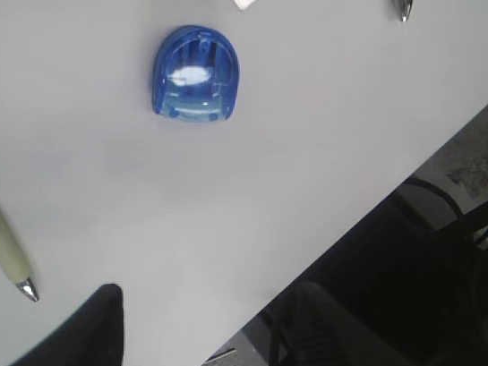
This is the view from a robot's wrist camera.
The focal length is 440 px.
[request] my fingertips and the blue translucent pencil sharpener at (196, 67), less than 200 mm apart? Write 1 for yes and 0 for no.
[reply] 1
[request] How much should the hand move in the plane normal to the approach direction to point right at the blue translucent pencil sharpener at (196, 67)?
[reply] 5 mm to the left, then 59 mm up
